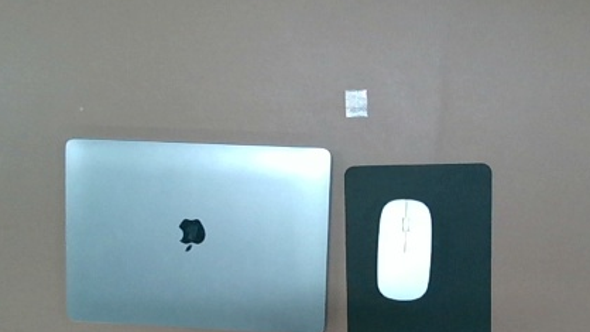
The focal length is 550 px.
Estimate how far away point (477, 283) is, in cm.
61.8
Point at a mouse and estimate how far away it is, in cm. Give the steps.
Position in the image: (405, 250)
Edge pixels: (404, 199), (404, 300)
Size in pixels = 300 − 199 = 101 px
True size ≈ 11.4 cm
Distance = focal length × true size / size in pixels = 550 × 11.4 / 101 = 62.1 cm
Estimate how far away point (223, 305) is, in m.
0.63
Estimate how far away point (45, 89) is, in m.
0.63
